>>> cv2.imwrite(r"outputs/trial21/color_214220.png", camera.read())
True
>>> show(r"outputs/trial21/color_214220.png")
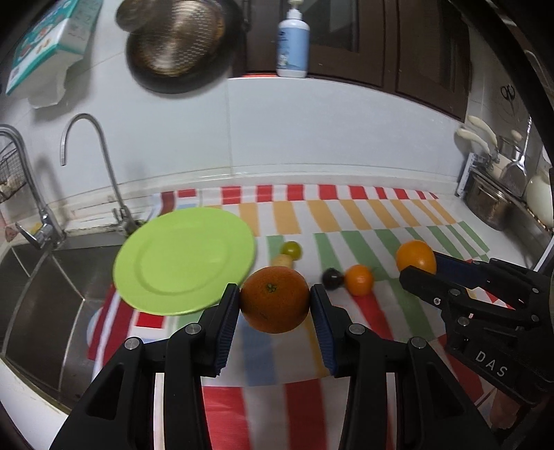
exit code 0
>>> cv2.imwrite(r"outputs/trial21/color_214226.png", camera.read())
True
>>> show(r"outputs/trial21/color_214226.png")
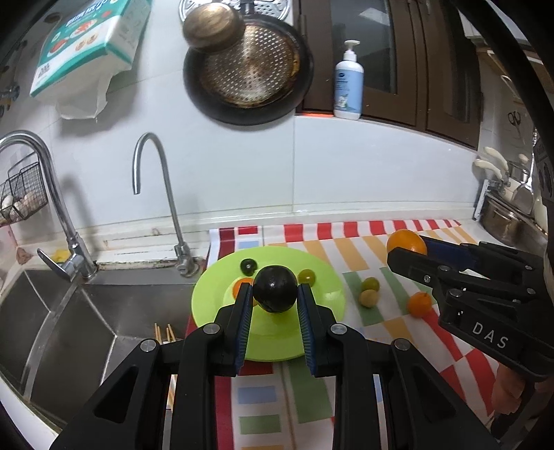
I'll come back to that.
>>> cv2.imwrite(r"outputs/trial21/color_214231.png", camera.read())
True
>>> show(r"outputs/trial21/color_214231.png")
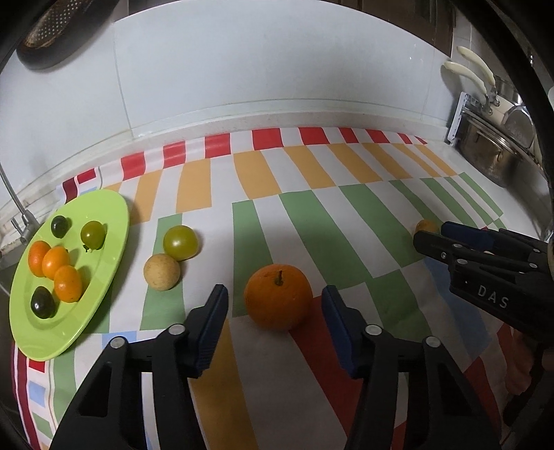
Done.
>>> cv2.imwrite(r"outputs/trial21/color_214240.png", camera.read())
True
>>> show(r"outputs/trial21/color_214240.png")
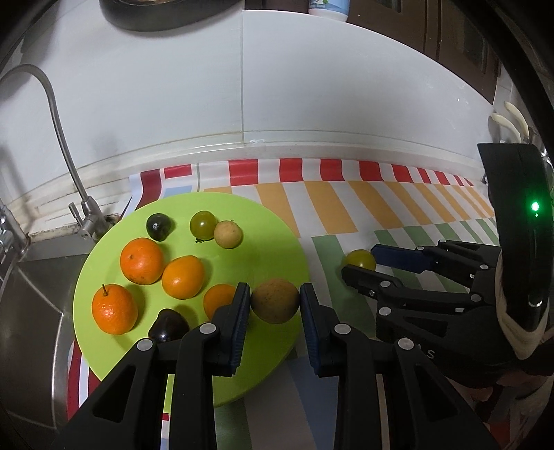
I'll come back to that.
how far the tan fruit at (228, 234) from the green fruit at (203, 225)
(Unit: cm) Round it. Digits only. 3
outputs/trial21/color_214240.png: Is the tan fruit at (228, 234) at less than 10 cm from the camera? no
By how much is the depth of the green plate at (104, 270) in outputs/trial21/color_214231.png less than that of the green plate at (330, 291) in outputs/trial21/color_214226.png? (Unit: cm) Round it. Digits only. 16
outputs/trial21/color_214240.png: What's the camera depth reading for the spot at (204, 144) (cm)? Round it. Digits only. 27
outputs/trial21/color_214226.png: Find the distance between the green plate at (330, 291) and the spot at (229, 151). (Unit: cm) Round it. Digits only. 30
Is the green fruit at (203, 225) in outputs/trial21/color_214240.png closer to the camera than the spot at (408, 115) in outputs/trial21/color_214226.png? yes
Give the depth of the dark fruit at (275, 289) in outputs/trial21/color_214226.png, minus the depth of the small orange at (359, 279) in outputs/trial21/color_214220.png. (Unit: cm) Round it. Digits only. -12
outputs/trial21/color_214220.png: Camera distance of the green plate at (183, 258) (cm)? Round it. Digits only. 29
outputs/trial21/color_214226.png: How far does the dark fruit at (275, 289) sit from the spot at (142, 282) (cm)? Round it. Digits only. 35
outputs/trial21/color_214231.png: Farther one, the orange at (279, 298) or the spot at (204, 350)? orange at (279, 298)
